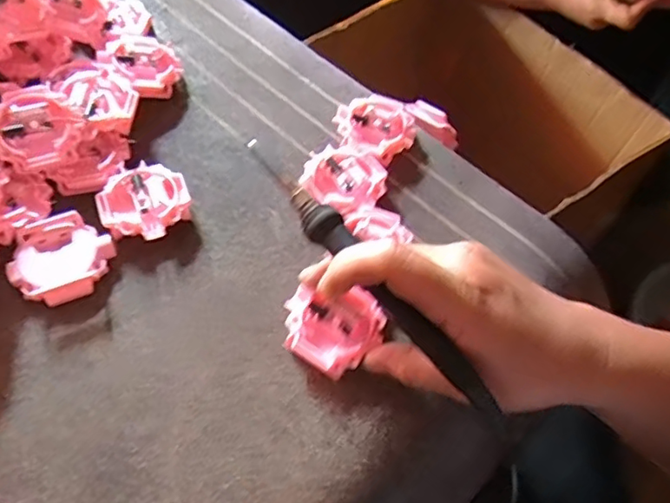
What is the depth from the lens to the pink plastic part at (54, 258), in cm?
33.4
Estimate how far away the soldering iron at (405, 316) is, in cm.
29.0
